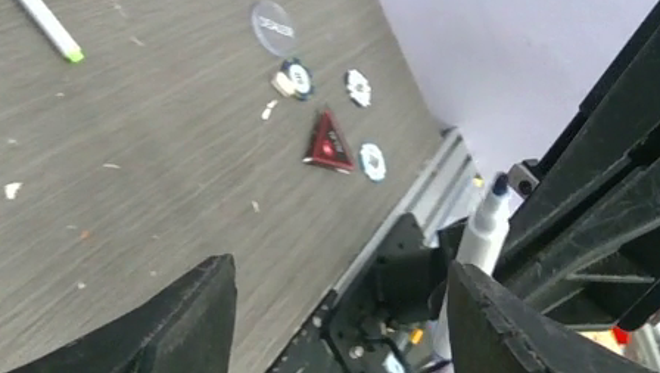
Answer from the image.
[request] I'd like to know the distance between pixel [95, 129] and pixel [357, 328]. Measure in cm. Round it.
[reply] Somewhere around 27 cm.
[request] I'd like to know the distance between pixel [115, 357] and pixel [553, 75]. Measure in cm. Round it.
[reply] Somewhere around 72 cm.
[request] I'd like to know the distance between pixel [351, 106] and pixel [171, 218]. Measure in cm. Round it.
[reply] Somewhere around 27 cm.
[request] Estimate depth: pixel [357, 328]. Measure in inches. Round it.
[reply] About 21 in.
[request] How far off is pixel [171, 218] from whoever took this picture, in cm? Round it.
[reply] About 42 cm.
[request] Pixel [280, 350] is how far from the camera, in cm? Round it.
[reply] 47 cm or so.
